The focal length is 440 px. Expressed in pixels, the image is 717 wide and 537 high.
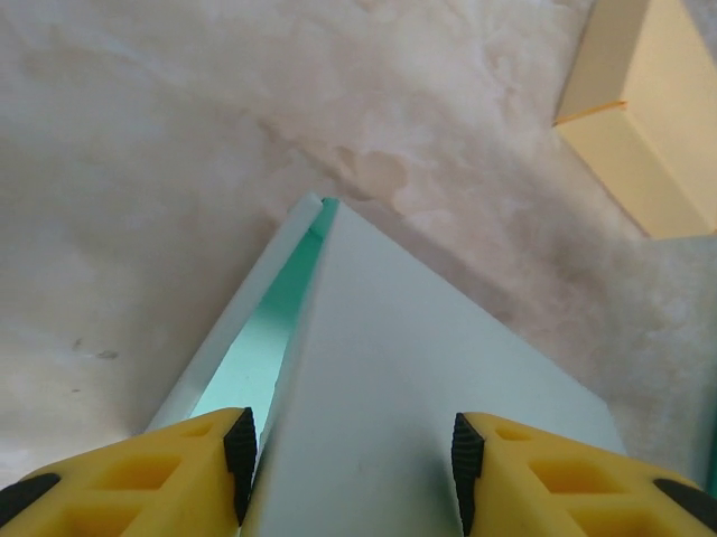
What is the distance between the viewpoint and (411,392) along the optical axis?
0.351 feet

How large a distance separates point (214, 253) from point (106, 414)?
65 millimetres

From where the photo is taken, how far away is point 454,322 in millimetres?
153

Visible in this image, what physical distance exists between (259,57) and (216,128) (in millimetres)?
35

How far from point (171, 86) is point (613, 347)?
32.4cm

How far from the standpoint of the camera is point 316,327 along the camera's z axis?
0.328ft

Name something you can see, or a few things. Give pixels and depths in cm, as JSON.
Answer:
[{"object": "tan closed box", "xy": [639, 123], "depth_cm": 24.8}]

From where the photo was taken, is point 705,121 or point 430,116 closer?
point 430,116

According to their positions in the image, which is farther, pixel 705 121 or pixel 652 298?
pixel 652 298

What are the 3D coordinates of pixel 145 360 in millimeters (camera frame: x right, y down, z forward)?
(-71, 31, 151)

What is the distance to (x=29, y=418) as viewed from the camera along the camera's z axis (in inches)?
5.27

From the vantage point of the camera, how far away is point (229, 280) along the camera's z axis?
6.56 inches

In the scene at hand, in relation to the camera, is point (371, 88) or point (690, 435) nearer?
point (371, 88)

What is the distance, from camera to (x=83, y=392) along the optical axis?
0.464 ft

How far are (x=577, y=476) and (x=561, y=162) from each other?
252 mm

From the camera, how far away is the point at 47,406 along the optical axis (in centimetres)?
13.6

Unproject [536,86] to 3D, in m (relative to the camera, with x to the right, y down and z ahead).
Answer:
(0.111, -0.112, 0.263)

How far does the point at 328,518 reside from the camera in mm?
73
